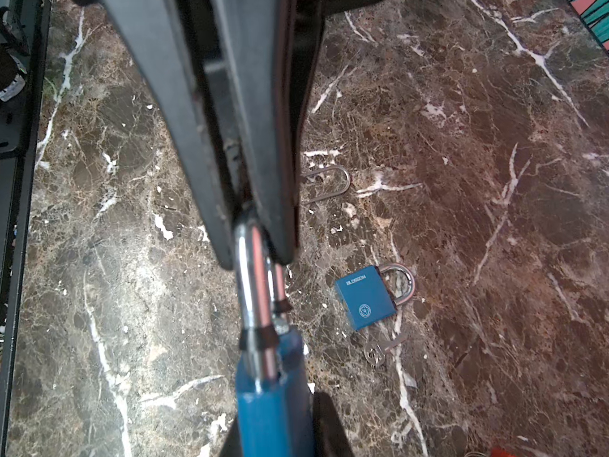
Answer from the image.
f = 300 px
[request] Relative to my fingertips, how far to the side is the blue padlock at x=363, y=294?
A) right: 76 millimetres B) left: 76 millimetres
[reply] A)
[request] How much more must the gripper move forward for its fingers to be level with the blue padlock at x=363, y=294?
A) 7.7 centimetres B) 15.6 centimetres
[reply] B)
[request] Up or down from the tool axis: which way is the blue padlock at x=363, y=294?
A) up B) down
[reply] B)
